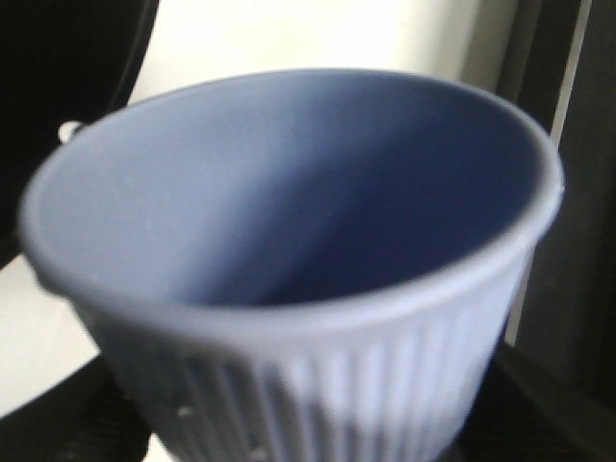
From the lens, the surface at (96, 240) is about 3.6 inches away.
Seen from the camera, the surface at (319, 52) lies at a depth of 14.0 inches.
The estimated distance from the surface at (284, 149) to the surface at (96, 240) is 1.9 inches.
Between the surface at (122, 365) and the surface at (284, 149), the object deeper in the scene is the surface at (284, 149).
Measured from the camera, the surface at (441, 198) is 4.1 inches away.
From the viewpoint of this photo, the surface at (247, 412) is 2.4 inches away.
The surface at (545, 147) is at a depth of 3.0 inches.
